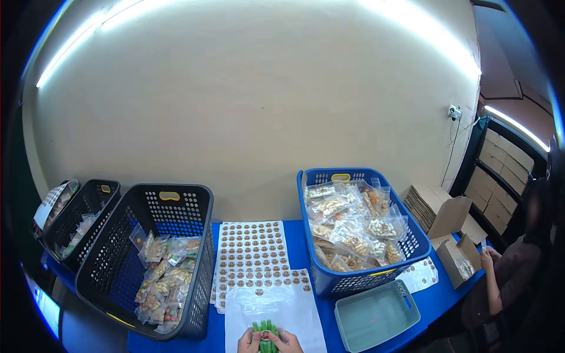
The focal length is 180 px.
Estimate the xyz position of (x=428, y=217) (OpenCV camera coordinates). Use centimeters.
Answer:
(88.0, 23.6, 83.0)

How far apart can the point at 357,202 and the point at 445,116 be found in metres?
0.851

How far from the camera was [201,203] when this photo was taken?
657 millimetres

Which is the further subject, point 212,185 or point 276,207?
point 276,207

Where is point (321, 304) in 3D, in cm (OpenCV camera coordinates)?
(14.0, 49.0, 57.5)

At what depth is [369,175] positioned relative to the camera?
872 mm

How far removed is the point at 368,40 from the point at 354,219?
83.3 cm

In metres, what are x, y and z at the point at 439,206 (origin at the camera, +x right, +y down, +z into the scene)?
(0.984, 0.173, 0.834)

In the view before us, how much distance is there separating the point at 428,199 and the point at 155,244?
5.104 feet

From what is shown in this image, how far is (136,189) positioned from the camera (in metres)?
0.571

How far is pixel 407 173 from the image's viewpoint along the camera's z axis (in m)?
0.979

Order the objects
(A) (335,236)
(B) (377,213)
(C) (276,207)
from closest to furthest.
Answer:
(A) (335,236)
(B) (377,213)
(C) (276,207)

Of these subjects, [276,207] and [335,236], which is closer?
[335,236]

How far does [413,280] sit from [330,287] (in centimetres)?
49.4

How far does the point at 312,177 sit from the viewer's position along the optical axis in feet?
2.805

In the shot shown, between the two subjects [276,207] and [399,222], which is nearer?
[399,222]

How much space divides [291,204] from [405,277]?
2.365ft

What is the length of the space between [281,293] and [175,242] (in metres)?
0.495

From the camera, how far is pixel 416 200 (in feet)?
3.123

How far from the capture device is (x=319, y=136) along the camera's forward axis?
818 mm

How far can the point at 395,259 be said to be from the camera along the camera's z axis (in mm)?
567

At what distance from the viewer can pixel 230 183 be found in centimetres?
82.9

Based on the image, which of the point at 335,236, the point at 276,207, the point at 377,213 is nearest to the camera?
the point at 335,236
